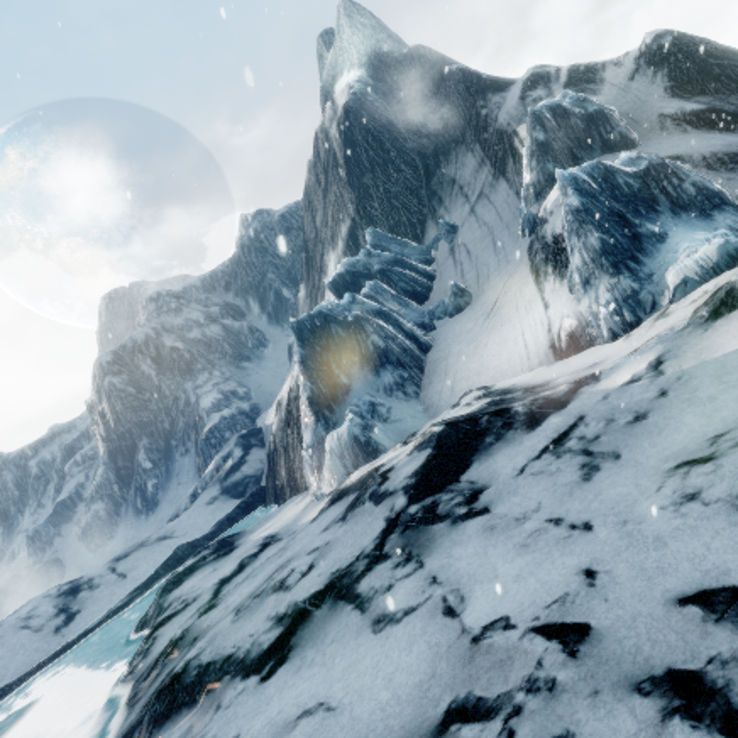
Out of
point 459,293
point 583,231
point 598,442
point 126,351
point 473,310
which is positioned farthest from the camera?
point 126,351

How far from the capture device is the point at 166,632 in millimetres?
17316

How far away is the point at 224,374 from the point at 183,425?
7171mm

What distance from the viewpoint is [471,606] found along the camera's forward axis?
270 inches

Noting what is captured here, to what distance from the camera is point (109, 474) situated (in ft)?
218

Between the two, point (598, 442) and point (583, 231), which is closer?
point (598, 442)

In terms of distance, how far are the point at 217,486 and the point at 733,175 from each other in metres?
40.5

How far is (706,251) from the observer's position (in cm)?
1404

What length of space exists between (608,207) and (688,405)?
12.6 meters

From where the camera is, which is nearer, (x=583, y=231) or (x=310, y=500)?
(x=583, y=231)

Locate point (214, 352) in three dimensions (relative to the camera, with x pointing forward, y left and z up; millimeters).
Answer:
(68957, 18516, 2039)

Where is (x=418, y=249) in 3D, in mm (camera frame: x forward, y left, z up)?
(36604, -3500, 8146)

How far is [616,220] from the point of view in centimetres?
1846

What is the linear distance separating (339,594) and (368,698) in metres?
3.18

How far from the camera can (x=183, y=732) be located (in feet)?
30.9

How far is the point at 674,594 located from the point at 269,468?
30011mm

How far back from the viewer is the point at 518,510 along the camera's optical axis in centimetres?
861

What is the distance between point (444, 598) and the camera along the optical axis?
24.7ft

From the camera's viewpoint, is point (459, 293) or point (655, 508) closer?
point (655, 508)

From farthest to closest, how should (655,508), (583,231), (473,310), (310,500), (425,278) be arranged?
1. (425,278)
2. (473,310)
3. (310,500)
4. (583,231)
5. (655,508)

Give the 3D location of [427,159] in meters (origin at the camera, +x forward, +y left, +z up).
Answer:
(40.73, -4.54, 15.90)

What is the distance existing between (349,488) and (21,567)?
68453mm

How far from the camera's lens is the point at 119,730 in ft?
41.1
